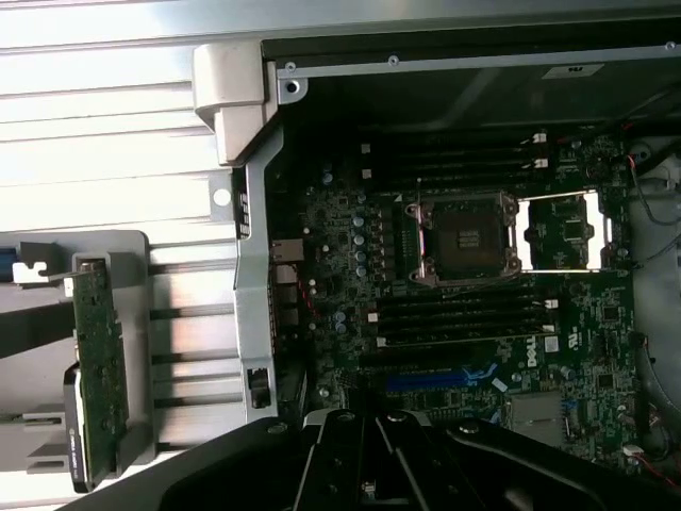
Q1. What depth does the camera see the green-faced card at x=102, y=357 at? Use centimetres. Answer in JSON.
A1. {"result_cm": 31.5}

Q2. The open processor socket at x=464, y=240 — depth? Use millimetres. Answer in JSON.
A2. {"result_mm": 353}

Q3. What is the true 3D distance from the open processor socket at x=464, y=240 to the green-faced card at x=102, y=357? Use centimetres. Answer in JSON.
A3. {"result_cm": 30.1}

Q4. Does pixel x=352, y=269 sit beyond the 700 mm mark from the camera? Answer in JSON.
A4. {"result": false}

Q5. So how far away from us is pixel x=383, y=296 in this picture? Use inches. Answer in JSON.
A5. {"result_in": 13.9}

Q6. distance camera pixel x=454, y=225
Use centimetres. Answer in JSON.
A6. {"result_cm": 35.2}

